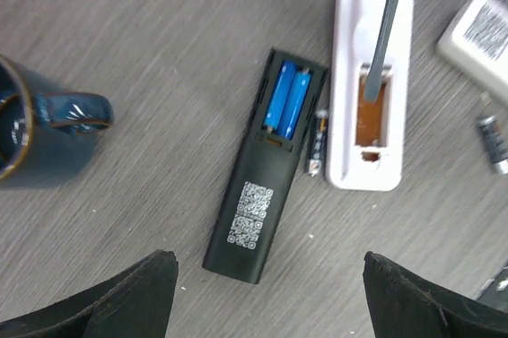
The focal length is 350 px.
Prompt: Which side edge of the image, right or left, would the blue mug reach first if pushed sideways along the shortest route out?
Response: left

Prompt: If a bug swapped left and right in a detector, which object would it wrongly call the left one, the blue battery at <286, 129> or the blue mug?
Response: the blue battery

